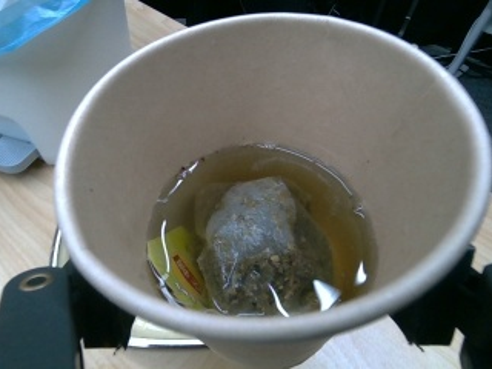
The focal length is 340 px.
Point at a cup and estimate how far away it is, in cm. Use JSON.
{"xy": [305, 82], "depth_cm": 10.3}
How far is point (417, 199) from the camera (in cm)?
7.9
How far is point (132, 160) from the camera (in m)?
0.094
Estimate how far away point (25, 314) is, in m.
0.058
